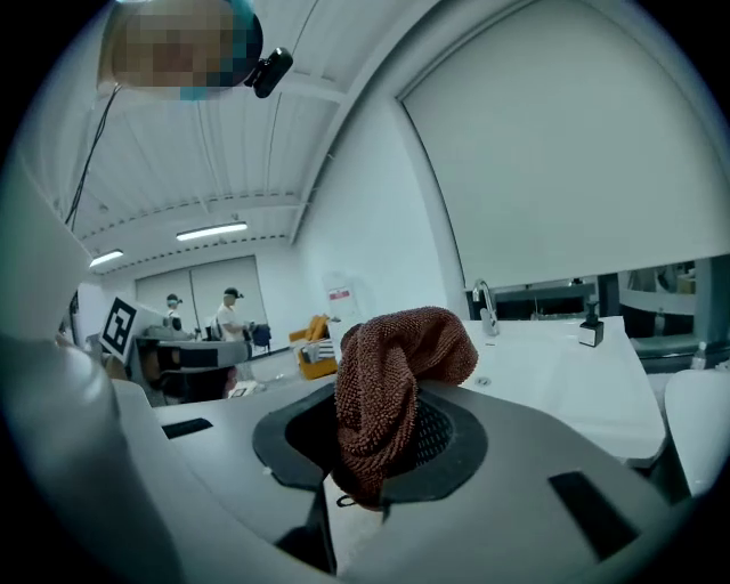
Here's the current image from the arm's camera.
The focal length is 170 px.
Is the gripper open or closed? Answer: The gripper looks closed on a brown cloth.
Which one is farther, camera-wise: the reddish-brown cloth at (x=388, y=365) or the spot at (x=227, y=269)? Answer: the spot at (x=227, y=269)
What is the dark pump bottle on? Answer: The white sink counter
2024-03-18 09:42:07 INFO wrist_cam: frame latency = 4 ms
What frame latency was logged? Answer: The logged frame latency was 4 ms.
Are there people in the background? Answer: Yes, there are people in the background.
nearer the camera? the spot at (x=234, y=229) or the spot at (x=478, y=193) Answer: the spot at (x=478, y=193)
